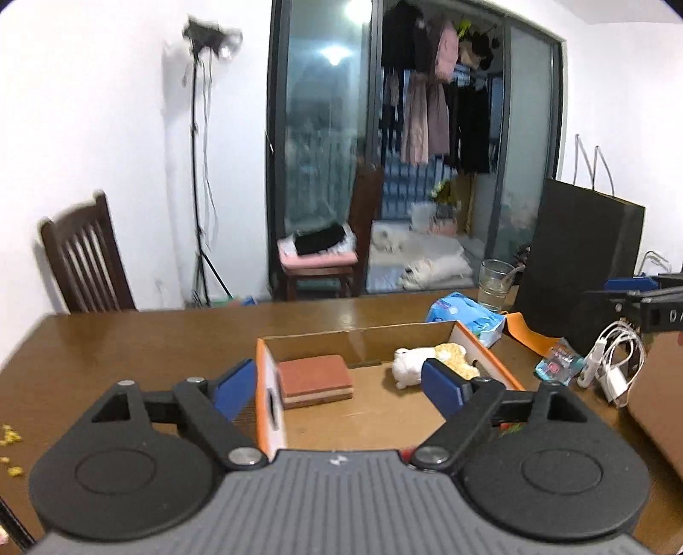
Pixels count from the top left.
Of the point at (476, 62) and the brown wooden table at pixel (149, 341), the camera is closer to the brown wooden table at pixel (149, 341).
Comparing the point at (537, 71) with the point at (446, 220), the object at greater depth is the point at (446, 220).
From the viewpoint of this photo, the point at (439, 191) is 3.69 metres away.
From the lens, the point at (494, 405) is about 0.08 metres away.
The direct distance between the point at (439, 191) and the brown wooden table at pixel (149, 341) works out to 3.76 metres.
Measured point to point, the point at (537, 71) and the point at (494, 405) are 2.87 metres apart.
